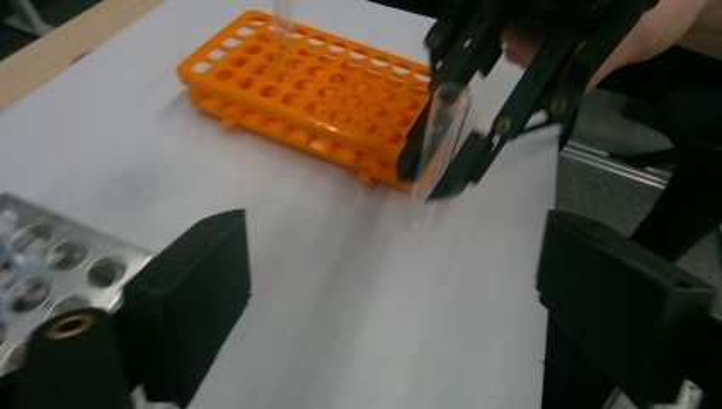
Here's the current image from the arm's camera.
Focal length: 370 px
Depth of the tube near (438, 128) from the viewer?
The camera is 16 centimetres from the tube near (438, 128).
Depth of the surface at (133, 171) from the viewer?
The camera is 31 centimetres from the surface at (133, 171).
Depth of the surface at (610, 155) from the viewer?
The camera is 131 centimetres from the surface at (610, 155).
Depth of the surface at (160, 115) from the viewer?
The camera is 35 centimetres from the surface at (160, 115).
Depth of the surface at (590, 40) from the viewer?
The camera is 14 centimetres from the surface at (590, 40).
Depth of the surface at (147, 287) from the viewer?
The camera is 6 centimetres from the surface at (147, 287).
